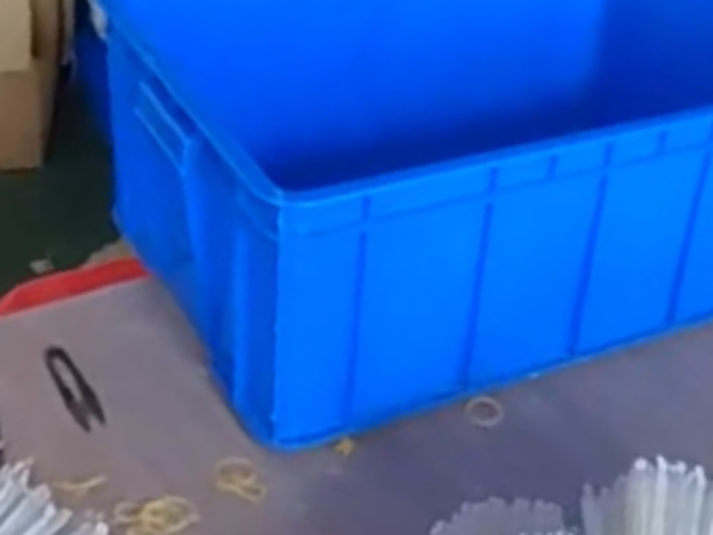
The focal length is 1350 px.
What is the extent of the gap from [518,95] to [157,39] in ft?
1.332

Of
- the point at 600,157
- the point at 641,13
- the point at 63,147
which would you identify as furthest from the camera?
the point at 63,147

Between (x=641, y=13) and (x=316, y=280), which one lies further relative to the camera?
(x=641, y=13)

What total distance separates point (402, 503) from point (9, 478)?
0.293 metres

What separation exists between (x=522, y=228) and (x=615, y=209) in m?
0.092

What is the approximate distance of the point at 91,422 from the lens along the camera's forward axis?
110.7 cm

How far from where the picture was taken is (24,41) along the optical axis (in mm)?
2515

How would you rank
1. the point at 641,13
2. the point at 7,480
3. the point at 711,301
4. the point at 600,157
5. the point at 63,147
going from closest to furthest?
the point at 7,480 → the point at 600,157 → the point at 711,301 → the point at 641,13 → the point at 63,147

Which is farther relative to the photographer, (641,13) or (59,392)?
(641,13)

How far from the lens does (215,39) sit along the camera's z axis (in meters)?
1.262

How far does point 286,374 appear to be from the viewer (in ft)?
3.424

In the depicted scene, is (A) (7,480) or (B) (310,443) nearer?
(A) (7,480)

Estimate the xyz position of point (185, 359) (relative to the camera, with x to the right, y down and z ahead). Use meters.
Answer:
(-0.144, 0.077, 1.174)

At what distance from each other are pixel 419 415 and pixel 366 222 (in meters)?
0.217

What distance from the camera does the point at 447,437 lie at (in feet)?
3.649

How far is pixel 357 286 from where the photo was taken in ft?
3.358

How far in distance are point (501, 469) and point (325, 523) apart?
154 millimetres

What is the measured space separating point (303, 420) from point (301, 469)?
0.124 feet

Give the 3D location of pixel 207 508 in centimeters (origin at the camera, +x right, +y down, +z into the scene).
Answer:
(-11.0, 17.8, 103.6)

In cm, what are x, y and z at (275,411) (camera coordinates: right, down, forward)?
(-6.1, 10.9, 105.8)

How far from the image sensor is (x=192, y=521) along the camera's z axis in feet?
3.359

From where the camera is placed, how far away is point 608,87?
4.707 ft

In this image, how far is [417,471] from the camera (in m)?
1.076
